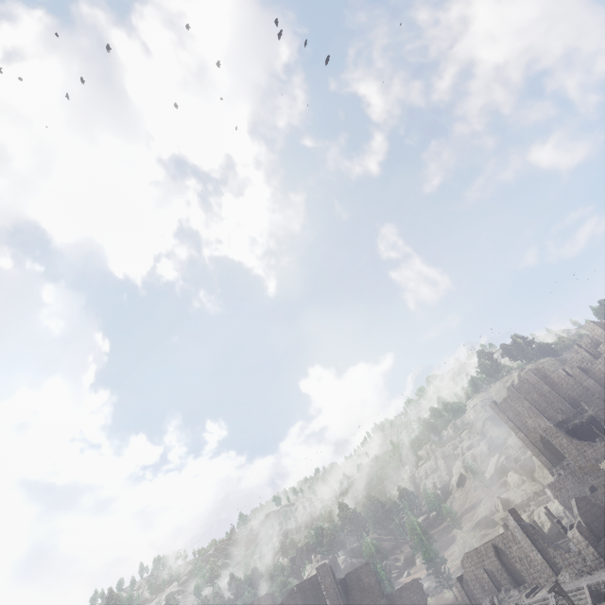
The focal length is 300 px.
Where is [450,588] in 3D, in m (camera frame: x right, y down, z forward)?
(24.32, 47.00, 49.72)

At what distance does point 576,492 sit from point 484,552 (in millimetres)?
16854

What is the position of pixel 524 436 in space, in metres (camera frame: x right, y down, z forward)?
(36.92, 22.28, 50.38)

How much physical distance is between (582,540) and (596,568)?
2167 mm

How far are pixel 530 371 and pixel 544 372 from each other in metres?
1.84

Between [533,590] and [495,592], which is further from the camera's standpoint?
[495,592]

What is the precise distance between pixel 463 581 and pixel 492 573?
18.4ft

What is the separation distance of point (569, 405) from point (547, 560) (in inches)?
901

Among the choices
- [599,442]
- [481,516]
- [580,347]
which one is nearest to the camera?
[599,442]

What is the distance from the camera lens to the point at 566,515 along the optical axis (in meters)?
49.3

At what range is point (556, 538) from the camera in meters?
45.5

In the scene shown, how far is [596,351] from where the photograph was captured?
4941 centimetres

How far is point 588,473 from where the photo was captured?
35.9m

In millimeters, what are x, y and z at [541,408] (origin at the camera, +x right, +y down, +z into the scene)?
(38171, 17007, 48375)

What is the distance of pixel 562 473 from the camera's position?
43594mm

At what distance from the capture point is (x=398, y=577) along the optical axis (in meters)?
77.1

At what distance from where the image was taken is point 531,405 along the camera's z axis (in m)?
49.2

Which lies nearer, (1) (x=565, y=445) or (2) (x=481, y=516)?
(1) (x=565, y=445)

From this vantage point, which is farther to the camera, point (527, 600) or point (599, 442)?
point (599, 442)

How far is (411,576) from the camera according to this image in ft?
241

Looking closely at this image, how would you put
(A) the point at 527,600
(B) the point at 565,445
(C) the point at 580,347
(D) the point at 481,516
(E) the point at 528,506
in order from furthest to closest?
(D) the point at 481,516
(E) the point at 528,506
(C) the point at 580,347
(B) the point at 565,445
(A) the point at 527,600

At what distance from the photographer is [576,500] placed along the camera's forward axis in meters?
31.6

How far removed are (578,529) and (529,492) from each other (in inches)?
1883
